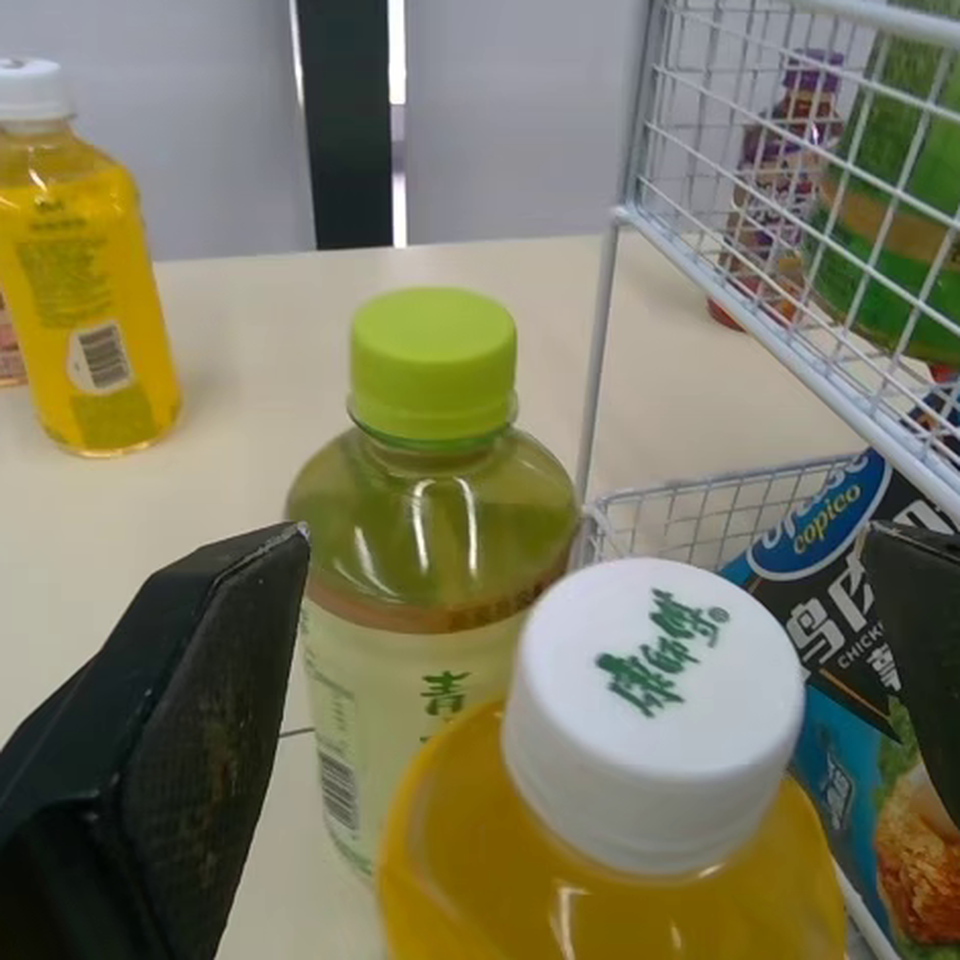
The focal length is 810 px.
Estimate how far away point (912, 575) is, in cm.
9.1
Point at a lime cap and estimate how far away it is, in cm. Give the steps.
Location: (433, 349)
Endpoints: (352, 362), (515, 366)
Span in the image = √((515 − 352)² + (366 − 362)²) = 163 px
Real span ≈ 2.8 cm
Depth = focal length × real span ÷ span in the image = 810 × 2.8 ÷ 163 = 13.9 cm
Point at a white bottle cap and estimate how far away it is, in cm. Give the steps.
Location: (655, 696)
Endpoints: (600, 862), (698, 568)
Span in the image = √((698 − 600)² + (862 − 568)²) = 310 px
Real span ≈ 3.2 cm
Depth = focal length × real span ÷ span in the image = 810 × 3.2 ÷ 310 = 8.4 cm
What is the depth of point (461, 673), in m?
0.155
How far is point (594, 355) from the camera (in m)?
0.223
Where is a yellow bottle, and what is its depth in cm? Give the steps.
Location: (54, 210)
Endpoints: (0, 59), (138, 447)
Span in the image = √((138 − 0)² + (447 − 59)²) = 412 px
Real span ≈ 15.7 cm
Depth = focal length × real span ÷ span in the image = 810 × 15.7 ÷ 412 = 30.9 cm
